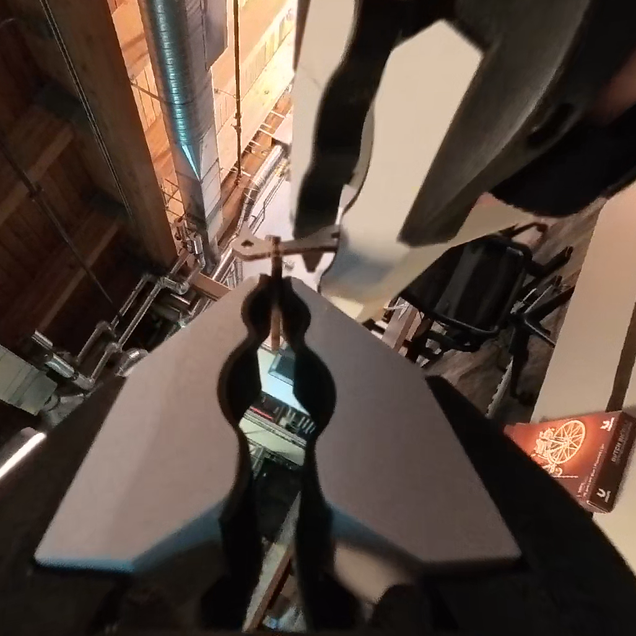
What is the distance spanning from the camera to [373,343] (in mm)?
106

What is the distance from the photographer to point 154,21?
293.3cm

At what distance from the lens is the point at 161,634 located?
0.051m

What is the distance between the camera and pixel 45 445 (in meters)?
0.076

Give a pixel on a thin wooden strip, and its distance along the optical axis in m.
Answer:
(274, 303), 0.128 m

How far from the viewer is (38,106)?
3.232m

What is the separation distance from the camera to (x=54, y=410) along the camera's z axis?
14.252ft

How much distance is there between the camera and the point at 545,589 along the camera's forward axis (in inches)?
2.47

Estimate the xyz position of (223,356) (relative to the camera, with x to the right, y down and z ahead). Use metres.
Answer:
(-0.020, 0.008, 0.098)

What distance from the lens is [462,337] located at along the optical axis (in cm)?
231.5
